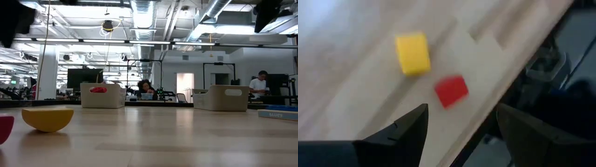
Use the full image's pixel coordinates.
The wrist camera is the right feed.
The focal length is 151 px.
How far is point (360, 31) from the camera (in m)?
0.15
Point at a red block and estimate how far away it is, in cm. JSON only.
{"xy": [451, 91], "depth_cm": 18.3}
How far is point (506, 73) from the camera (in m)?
0.24
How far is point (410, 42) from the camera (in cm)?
15.0
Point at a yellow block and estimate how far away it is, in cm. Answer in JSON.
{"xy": [412, 53], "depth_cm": 15.2}
